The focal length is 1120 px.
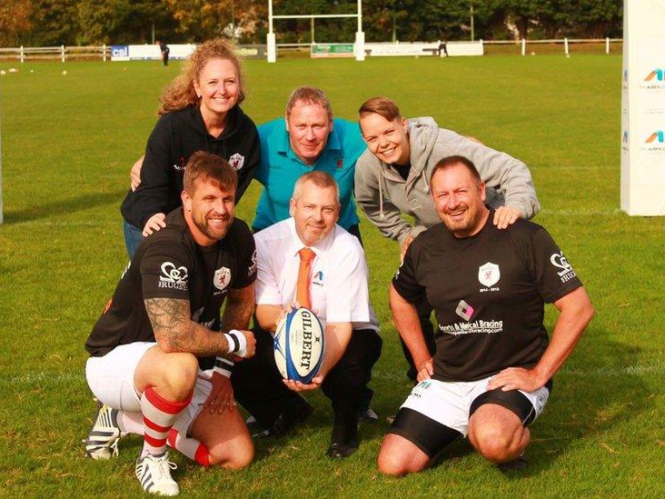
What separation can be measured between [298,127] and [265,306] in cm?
94

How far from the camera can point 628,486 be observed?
16.6 feet

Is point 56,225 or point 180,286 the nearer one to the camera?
point 180,286

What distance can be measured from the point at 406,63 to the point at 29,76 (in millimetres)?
17493

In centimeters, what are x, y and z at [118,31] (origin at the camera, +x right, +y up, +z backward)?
(-1497, 1526, -7813)

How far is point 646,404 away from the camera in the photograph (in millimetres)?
6184

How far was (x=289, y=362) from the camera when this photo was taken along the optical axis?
5212 mm

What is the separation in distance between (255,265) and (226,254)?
0.92 ft

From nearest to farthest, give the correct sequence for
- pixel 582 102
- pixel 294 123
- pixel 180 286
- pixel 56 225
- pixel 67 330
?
1. pixel 180 286
2. pixel 294 123
3. pixel 67 330
4. pixel 56 225
5. pixel 582 102

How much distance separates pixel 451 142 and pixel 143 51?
6232cm

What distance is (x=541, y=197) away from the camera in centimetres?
1380

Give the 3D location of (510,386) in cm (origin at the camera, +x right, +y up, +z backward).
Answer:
(82, -63, -518)

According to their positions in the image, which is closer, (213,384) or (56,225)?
(213,384)

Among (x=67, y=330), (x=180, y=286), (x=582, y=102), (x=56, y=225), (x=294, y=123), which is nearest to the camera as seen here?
(x=180, y=286)

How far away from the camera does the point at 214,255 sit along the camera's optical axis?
17.1 ft

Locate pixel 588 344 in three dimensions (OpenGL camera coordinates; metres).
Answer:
(1.69, -0.62, -7.44)

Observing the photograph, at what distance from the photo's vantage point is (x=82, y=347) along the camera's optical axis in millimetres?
7364

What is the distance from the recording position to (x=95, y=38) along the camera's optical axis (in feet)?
254

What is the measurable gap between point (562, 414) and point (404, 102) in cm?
2307

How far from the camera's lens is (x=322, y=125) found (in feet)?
19.0

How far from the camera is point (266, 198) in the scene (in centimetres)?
645

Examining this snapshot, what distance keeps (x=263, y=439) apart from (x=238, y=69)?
197 centimetres

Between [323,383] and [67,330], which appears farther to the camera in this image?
[67,330]
